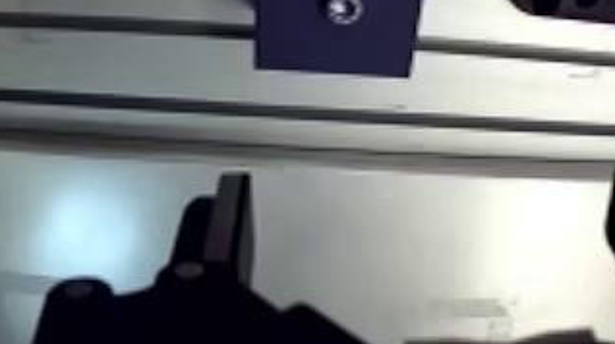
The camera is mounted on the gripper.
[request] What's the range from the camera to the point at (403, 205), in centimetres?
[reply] Estimated at 46.9 centimetres.
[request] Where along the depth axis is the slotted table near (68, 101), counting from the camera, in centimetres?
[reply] Looks like 43.0 centimetres.
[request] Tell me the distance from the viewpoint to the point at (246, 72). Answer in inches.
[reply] Looks like 16.6 inches.
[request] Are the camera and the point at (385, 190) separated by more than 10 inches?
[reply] yes
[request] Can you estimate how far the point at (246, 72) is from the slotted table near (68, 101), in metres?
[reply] Close to 0.110 metres.
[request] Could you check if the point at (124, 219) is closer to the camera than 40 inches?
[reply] yes
